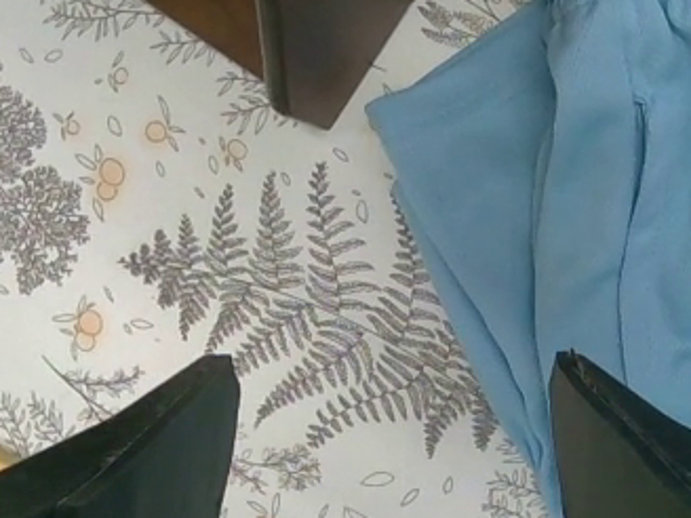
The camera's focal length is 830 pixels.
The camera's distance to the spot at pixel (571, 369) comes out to 5.2 inches.
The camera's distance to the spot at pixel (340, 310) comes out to 12.1 inches.
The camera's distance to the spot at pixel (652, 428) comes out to 4.0 inches.
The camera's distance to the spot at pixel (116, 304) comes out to 13.0 inches.
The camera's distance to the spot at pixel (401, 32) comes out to 11.8 inches.
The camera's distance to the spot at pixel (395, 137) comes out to 11.4 inches.
